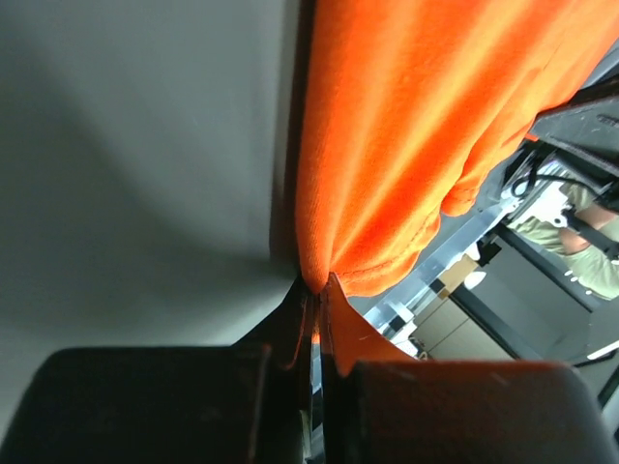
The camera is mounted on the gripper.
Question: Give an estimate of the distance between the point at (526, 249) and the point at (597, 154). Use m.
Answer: 1.620 meters

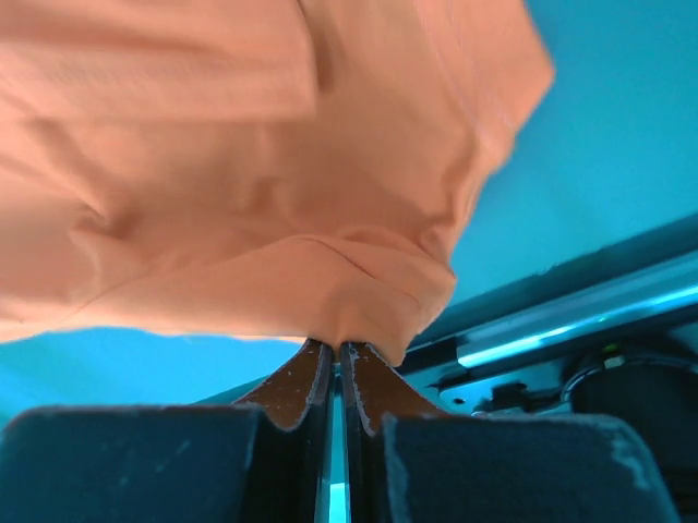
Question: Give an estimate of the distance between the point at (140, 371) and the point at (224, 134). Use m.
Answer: 0.245 meters

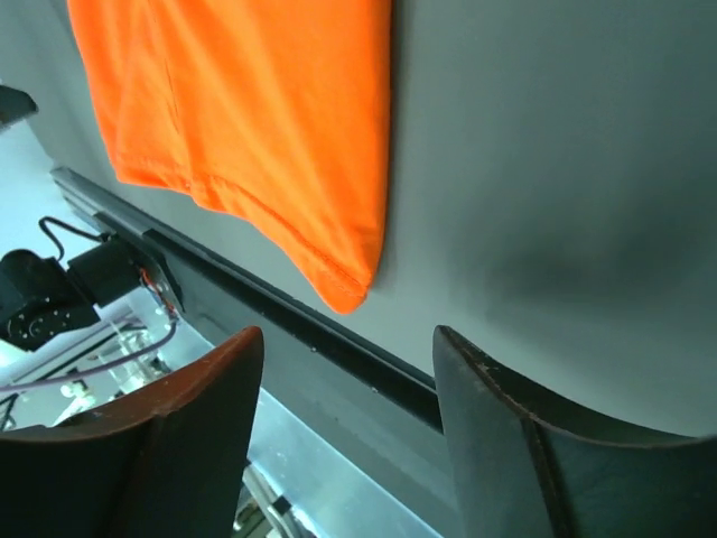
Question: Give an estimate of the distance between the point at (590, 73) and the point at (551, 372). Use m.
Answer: 0.094 meters

